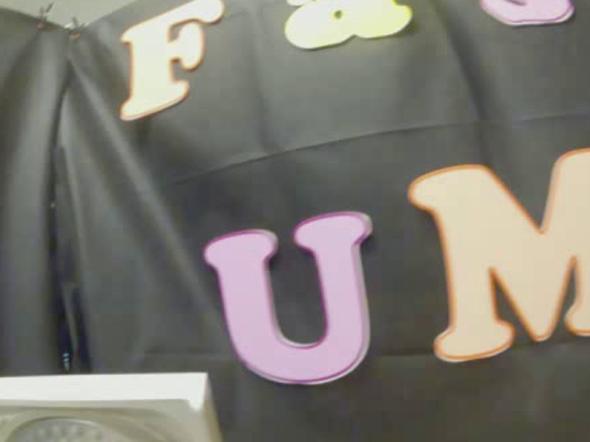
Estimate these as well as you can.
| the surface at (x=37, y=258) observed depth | 730mm |
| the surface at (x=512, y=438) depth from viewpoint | 529mm |
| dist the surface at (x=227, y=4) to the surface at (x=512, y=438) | 1090mm |
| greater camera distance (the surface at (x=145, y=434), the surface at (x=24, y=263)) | the surface at (x=24, y=263) |
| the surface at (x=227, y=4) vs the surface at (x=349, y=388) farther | the surface at (x=227, y=4) |
